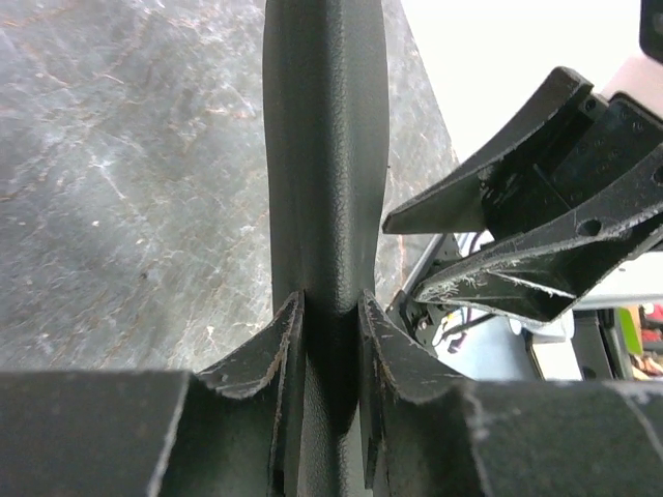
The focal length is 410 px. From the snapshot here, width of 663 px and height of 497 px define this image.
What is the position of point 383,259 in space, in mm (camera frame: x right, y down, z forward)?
(52, 10, 456)

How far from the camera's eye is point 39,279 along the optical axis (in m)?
0.20

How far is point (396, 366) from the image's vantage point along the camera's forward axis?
8.3cm

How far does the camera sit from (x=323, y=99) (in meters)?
0.12

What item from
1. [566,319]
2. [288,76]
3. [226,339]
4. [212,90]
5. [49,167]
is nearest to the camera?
[288,76]

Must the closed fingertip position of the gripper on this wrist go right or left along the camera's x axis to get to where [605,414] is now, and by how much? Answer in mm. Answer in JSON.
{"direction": "right", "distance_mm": 23}

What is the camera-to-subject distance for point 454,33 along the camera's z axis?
642mm

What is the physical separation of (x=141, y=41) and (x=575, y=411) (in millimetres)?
315

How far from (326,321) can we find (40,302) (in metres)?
0.16

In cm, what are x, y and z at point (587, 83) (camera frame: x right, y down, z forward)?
(12.1, -8.0, 19.3)

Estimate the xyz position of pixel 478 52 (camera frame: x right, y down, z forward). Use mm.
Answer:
(226, -319, 648)

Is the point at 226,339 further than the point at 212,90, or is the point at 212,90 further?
the point at 212,90

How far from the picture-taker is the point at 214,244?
0.29 meters

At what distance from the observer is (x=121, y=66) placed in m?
0.25

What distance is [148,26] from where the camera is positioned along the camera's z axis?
0.888ft

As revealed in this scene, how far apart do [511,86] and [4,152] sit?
0.69 m

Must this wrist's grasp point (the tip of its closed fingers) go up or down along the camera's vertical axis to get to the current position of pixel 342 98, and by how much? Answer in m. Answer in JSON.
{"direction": "up", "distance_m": 0.062}

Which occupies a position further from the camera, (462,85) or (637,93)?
(462,85)

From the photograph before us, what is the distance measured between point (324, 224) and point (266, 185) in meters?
0.23

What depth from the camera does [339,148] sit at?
116mm

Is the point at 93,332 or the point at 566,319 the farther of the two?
the point at 566,319

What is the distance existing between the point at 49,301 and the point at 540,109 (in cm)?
26.7

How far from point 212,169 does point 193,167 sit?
0.02m

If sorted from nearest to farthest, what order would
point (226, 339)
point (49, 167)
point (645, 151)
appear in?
point (645, 151), point (49, 167), point (226, 339)

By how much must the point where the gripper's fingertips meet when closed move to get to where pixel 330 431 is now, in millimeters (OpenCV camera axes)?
(0, 37, -25)

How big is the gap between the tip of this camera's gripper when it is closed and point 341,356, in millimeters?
30

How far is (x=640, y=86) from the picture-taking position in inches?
7.45
